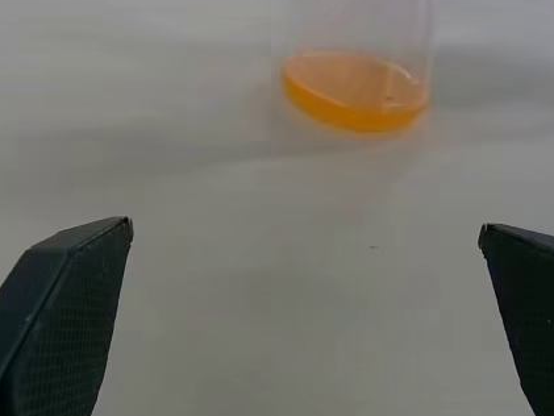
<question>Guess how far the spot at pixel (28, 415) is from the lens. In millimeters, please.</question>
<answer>60</answer>
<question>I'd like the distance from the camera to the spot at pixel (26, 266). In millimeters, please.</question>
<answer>71</answer>
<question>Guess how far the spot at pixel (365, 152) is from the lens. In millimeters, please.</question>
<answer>255</answer>
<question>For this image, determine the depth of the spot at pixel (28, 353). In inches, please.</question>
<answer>2.4</answer>
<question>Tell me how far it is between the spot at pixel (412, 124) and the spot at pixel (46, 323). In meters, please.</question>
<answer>0.244</answer>
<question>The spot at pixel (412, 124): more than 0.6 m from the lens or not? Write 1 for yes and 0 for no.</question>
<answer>0</answer>
